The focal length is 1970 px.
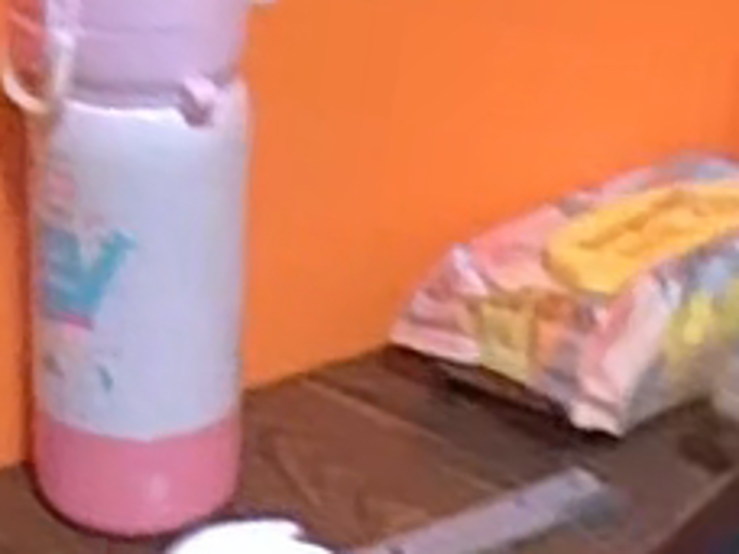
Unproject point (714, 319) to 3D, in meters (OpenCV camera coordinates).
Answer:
(0.125, 0.016, 0.730)

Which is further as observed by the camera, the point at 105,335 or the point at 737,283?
the point at 737,283

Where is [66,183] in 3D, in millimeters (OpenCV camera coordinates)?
(-92, -29, 592)

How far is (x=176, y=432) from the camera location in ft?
2.104

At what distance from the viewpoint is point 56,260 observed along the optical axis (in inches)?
23.93

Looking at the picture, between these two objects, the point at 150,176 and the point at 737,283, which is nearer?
the point at 150,176

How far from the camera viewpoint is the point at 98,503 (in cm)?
64.6

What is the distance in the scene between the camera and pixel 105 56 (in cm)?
57.9

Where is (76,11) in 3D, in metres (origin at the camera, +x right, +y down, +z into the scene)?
(-0.085, -0.077, 0.573)

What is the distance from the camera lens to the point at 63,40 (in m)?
0.574

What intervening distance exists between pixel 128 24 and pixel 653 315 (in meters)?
0.231

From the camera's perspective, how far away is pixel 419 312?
2.444 ft

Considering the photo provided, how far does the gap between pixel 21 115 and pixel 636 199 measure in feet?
0.955

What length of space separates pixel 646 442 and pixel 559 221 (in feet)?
0.352

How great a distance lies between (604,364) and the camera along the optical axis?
0.700 meters

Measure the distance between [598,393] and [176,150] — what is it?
0.624ft

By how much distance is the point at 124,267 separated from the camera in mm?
606

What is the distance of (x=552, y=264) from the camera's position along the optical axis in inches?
30.15

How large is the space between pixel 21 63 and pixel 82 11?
0.099 ft

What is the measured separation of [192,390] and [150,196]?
0.238ft
